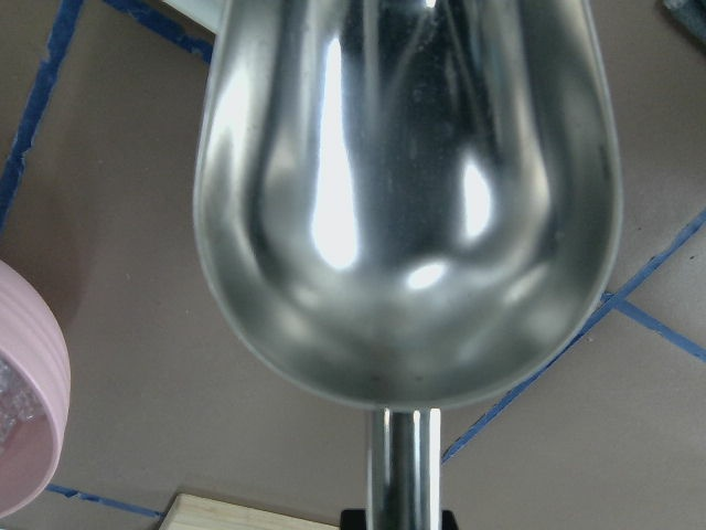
Query: Depth estimate for the point at (293, 444), please. Use a full sentence.
Result: The z-distance from the camera to the point at (293, 444) is 445mm.
Query: Check if the point at (23, 309) is closer to camera than the point at (114, 232). (Y/N)
Result: Y
Query: i need the depth for the point at (17, 402)
Use a full sentence.
Result: By my estimate, the point at (17, 402) is 315mm from the camera.
Query: Tell me if the point at (519, 352) is beyond 300mm from the camera. (Y/N)
Result: N
Query: Depth of the point at (235, 220) from the viewer? Tell me briefly.
Result: From the lens, the point at (235, 220) is about 135mm away.
Query: Depth estimate for the point at (596, 123), please. Use a full sentence.
Result: Along the camera's viewing axis, the point at (596, 123) is 194mm out.
